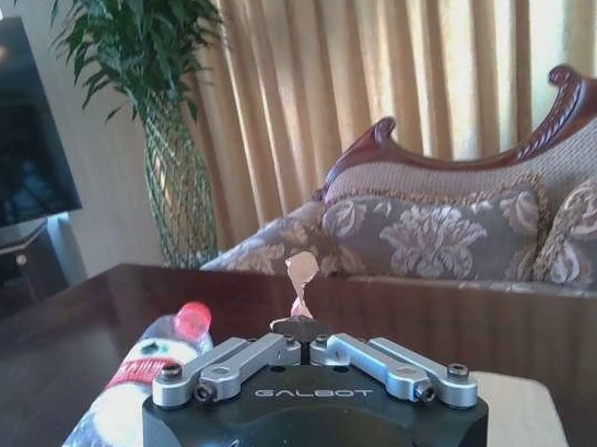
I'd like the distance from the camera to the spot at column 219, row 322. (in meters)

about 0.466 meters

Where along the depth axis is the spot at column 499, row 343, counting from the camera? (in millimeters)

about 348 millimeters

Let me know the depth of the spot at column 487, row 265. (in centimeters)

about 128.0 centimeters

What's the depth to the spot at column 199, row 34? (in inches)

about 80.5 inches

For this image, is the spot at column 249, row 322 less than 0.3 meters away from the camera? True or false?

false

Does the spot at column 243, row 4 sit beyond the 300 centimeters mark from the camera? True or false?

false

